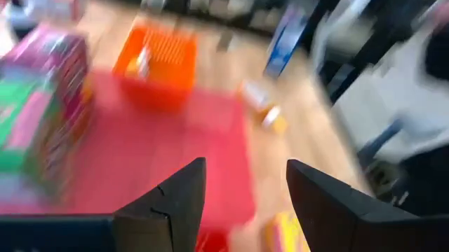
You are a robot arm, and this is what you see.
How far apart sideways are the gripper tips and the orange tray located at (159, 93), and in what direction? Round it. 11 cm to the left
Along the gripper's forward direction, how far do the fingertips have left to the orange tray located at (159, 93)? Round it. 22 cm
